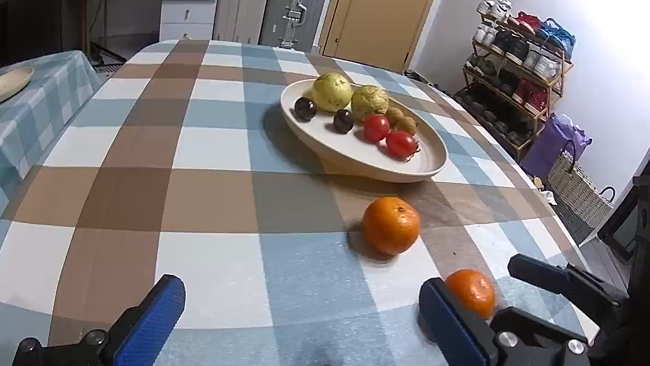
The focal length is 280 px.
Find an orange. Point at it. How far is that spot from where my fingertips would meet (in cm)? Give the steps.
Where the fingertips would meet: pixel (302, 269), depth ≈ 13.1 cm
Orange: pixel (389, 220), depth ≈ 20.7 cm
Forward = object depth − fingertip depth = 20.7 − 13.1 = 7.6 cm
Right of the fingertips ≈ 6.6 cm
Down from the fingertips ≈ -1.7 cm
Straight-line distance = √(forward² + right² + down²) = √(7.6² + 6.6² + (-1.7)²) = 10.2 cm
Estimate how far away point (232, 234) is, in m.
0.204
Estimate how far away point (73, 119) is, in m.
0.256
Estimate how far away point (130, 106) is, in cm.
30.0
